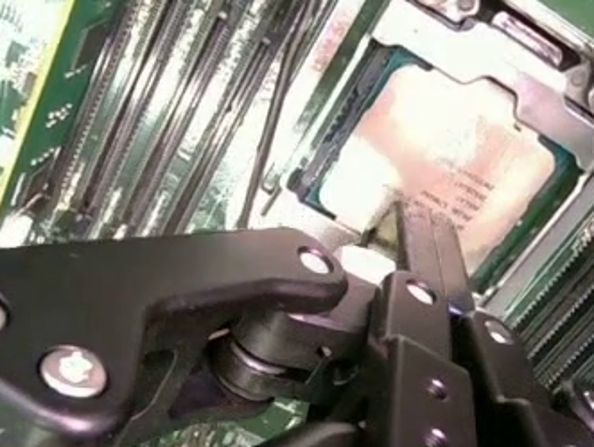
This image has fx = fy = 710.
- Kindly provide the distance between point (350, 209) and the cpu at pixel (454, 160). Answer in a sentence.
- The real-world distance between point (350, 209) and the cpu at pixel (454, 160) is approximately 2.7 centimetres.
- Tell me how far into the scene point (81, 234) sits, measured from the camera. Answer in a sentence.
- Relative to the camera, point (81, 234) sits at a depth of 17.8 centimetres.
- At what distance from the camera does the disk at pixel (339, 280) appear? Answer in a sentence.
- I can't tell, because I don't see any disk.
